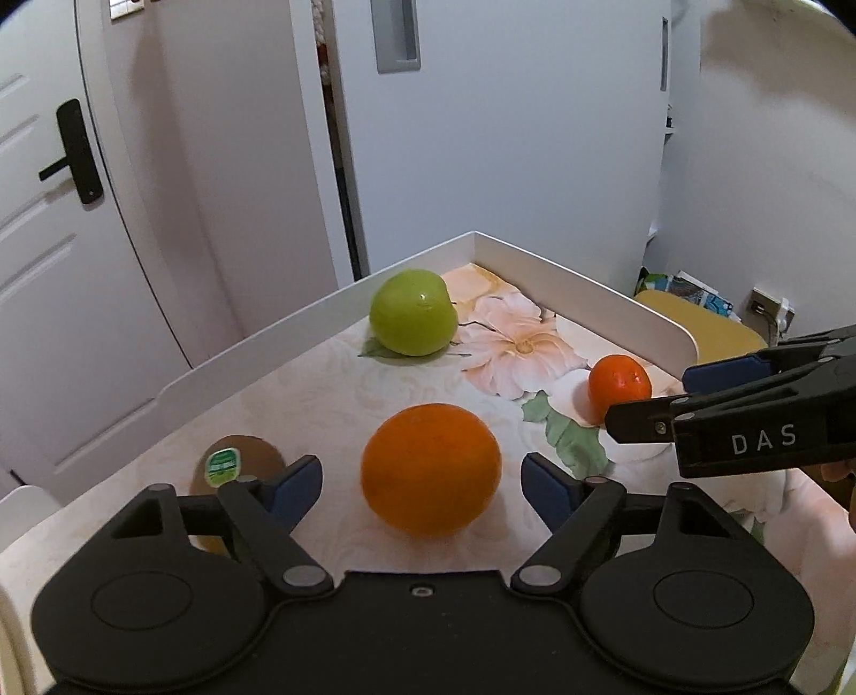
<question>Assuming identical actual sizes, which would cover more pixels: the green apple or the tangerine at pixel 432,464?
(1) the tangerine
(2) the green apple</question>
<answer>(1)</answer>
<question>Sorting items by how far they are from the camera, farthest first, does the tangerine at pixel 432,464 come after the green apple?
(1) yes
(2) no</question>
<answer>(1)</answer>
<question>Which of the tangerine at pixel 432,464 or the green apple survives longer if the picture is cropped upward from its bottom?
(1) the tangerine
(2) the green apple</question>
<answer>(2)</answer>
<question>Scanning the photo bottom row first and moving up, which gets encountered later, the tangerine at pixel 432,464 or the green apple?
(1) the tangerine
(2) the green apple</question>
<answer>(2)</answer>
